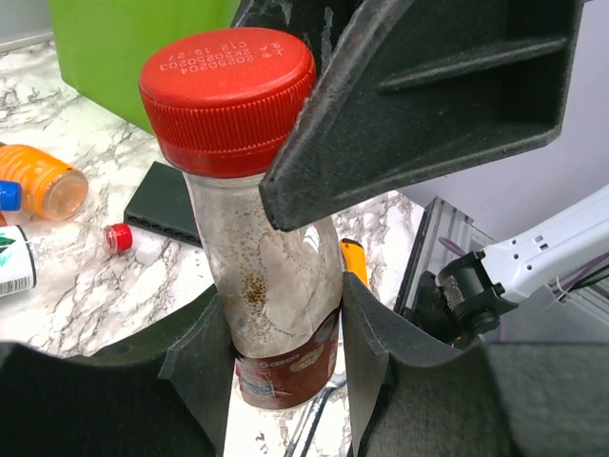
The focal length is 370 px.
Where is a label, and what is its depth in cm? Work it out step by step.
Position in the image: (282, 381)
Edge pixels: (242, 391), (337, 348)
Span in the image = sqrt((337 - 242)^2 + (391 - 348)^2) = 104 px
Physical span ≈ 4.1 cm
Distance from the camera = focal length * physical span / span in the image = 370 * 4.1 / 104 = 14.6 cm
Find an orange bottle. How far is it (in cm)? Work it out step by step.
Position in the image: (55, 189)
Edge pixels: (24, 206), (50, 155)
Span in the image = sqrt((50 - 24)^2 + (206 - 155)^2) = 57 px
Physical span ≈ 6.2 cm
Distance from the camera = focal length * physical span / span in the image = 370 * 6.2 / 57 = 40.2 cm
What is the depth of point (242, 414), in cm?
38.4
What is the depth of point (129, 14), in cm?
44.9
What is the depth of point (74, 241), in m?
0.426
